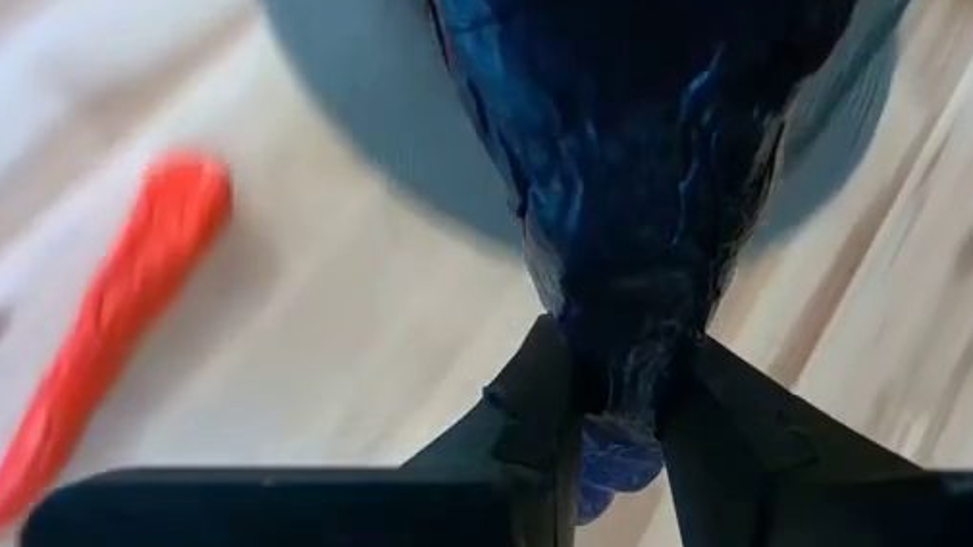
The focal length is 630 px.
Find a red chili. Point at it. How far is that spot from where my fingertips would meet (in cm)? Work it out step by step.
Where the fingertips would meet: pixel (630, 347), depth ≈ 11.0 cm
Red chili: pixel (118, 320), depth ≈ 21.9 cm
Ahead = object depth - fingertip depth = 21.9 - 11.0 = 10.9 cm
Right of the fingertips ≈ -17.1 cm
Down from the fingertips ≈ 1.0 cm
Total distance = sqrt(ahead^2 + right^2 + down^2) = sqrt(10.9^2 + (-17.1)^2 + 1.0^2) = 20.3 cm
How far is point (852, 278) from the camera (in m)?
0.351
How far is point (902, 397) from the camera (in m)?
0.351
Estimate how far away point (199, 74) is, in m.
0.255
